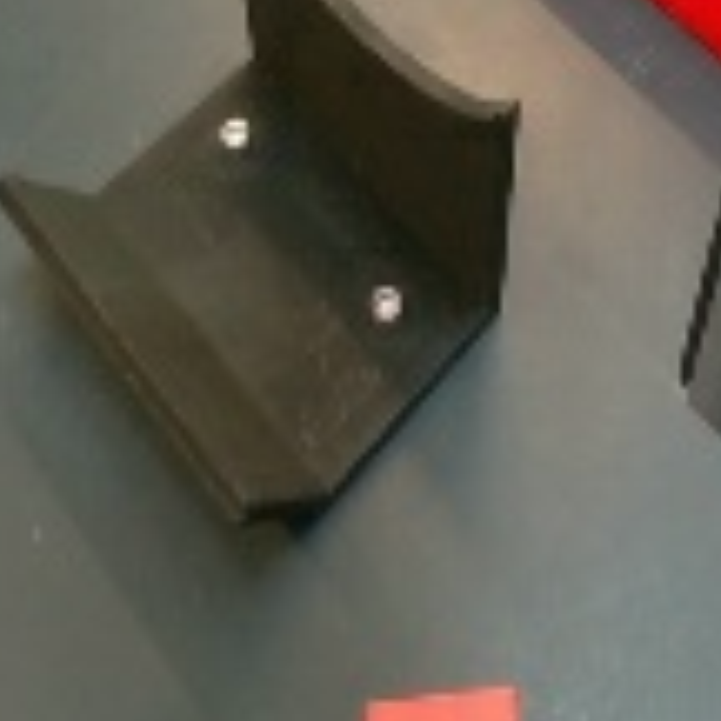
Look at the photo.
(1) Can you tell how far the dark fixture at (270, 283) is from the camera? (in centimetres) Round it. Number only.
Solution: 34
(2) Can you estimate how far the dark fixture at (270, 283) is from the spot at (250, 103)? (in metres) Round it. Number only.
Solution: 0.06
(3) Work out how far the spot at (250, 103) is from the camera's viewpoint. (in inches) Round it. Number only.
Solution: 15
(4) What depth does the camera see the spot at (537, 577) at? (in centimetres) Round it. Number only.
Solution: 30
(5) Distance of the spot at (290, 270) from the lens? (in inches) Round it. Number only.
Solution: 14
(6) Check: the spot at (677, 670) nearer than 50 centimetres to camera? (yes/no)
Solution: yes
